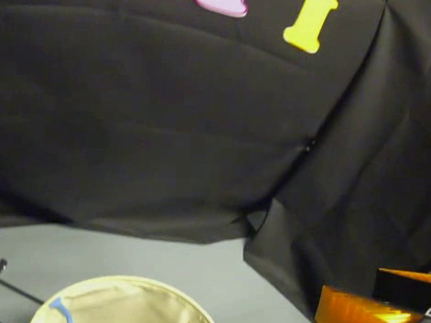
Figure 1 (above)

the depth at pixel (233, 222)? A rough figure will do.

about 102 cm

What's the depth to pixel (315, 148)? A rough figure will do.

about 89 cm

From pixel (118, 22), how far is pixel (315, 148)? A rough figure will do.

about 67 cm

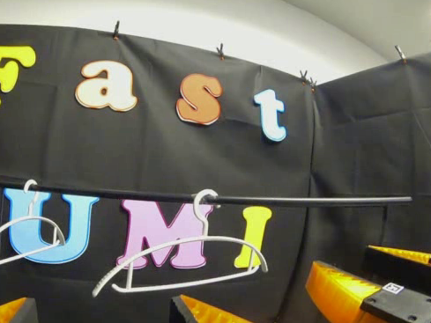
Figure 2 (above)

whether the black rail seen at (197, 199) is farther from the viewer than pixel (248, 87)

no

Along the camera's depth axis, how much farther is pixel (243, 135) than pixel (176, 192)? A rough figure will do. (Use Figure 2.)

about 18 cm

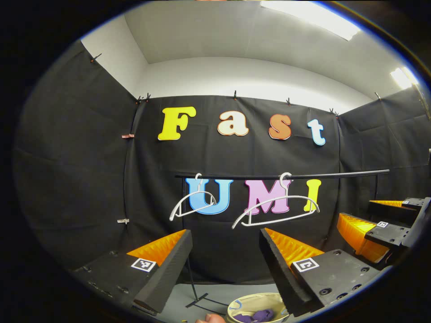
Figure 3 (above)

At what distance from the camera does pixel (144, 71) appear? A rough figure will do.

about 153 cm

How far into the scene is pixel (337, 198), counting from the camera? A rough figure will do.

about 91 cm

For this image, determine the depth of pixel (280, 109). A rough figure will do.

about 107 cm

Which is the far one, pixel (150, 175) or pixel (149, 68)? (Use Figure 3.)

pixel (149, 68)

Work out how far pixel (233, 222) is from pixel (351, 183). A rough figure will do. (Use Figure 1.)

about 45 cm

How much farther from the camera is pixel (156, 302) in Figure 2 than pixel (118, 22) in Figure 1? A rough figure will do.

38 cm

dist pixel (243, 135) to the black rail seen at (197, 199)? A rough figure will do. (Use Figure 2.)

about 77 cm

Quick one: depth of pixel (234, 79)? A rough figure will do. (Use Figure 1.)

about 69 cm

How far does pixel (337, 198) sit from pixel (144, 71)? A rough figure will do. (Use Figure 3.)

about 295 cm

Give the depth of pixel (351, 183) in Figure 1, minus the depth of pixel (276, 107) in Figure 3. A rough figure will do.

-15 cm

